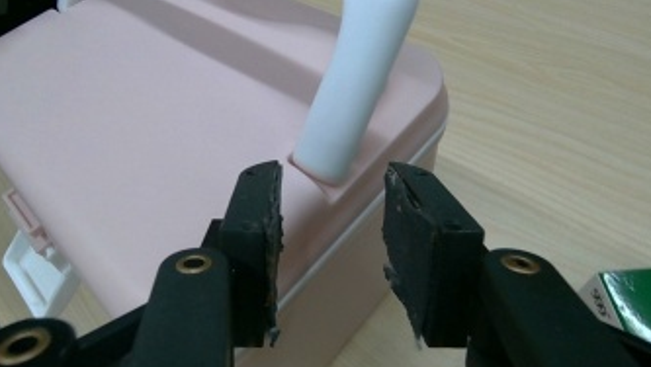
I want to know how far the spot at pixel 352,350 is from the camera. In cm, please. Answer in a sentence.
It's about 25.1 centimetres away.
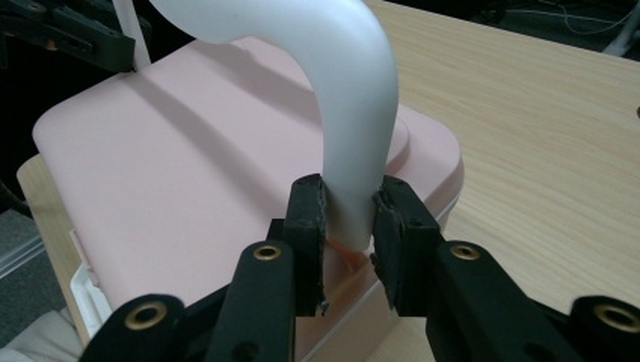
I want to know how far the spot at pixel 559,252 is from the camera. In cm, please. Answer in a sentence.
It's about 25.1 centimetres away.
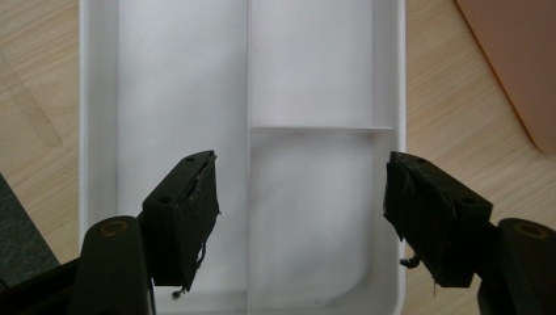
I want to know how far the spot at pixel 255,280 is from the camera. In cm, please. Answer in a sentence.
It's about 16.6 centimetres away.
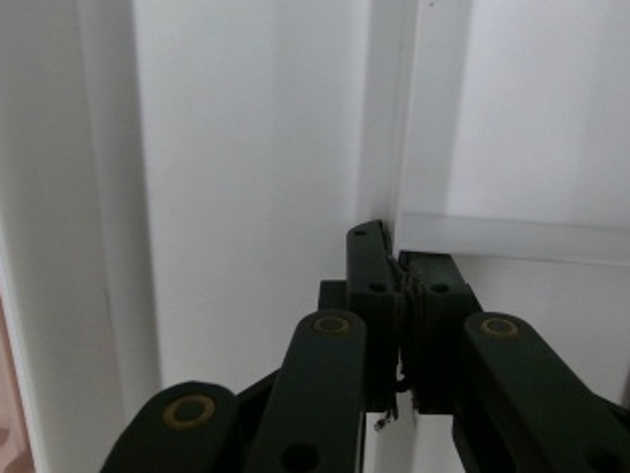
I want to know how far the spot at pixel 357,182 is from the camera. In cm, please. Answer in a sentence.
It's about 12.7 centimetres away.
